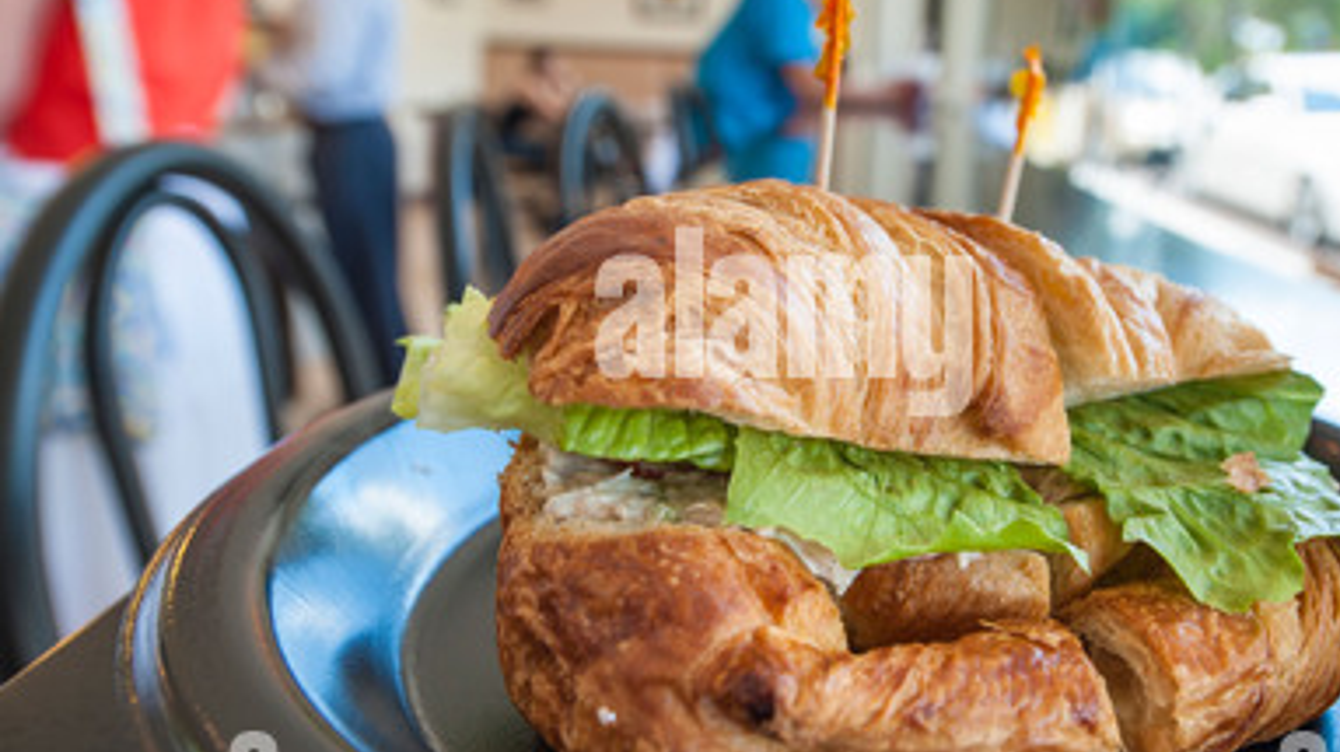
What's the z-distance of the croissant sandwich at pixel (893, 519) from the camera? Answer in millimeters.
Depth: 245 mm.
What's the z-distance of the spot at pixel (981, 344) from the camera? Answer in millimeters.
Depth: 252 mm.
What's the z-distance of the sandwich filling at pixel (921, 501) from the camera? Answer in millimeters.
Depth: 250 mm.
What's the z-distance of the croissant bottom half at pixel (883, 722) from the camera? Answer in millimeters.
Depth: 211 mm.
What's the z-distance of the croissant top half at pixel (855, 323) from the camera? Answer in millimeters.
Depth: 243 mm.
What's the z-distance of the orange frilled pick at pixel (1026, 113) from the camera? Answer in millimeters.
Depth: 294 mm.
